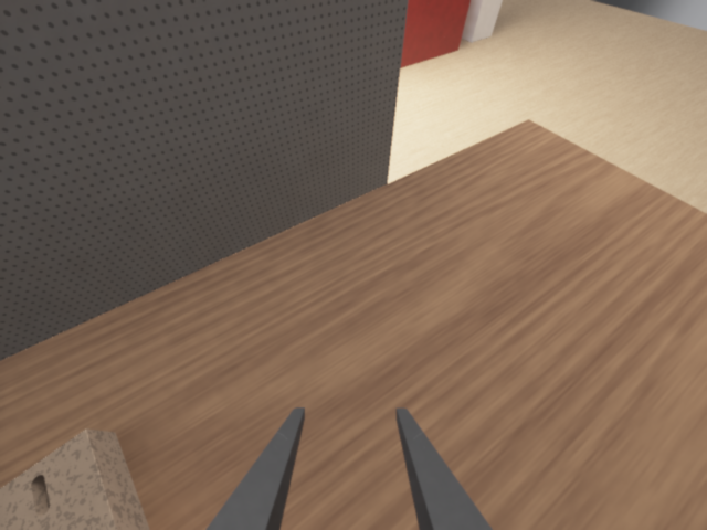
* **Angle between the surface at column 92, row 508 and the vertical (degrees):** 90
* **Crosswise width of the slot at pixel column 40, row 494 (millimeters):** 7
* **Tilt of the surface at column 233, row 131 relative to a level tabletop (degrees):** 90
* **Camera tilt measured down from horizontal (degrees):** 56
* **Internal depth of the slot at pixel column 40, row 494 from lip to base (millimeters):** 8
